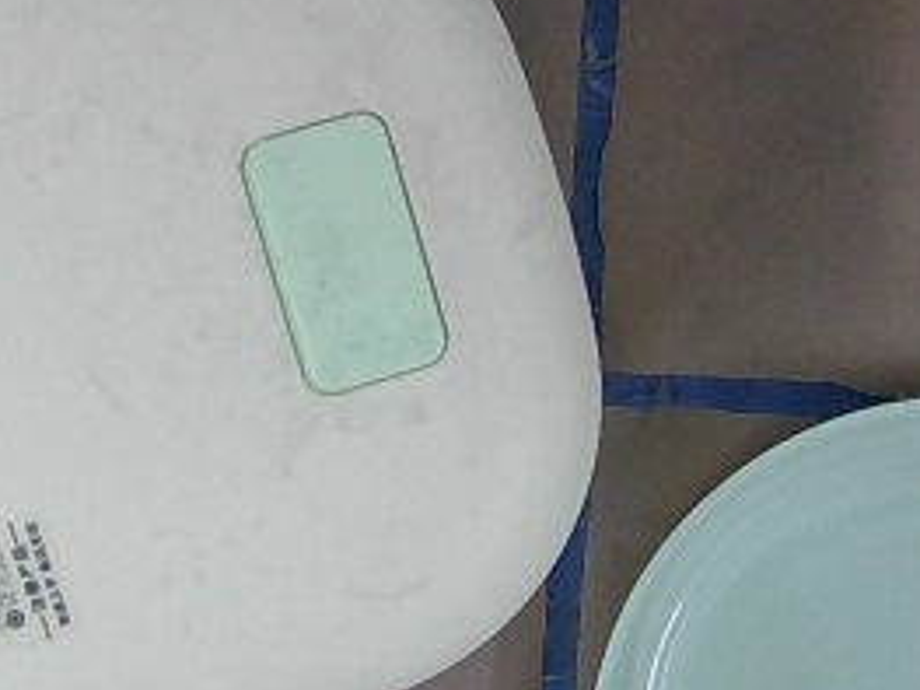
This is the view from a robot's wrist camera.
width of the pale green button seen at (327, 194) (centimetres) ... 2.6
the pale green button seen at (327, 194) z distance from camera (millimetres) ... 274
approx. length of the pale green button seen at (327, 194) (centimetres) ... 4.4
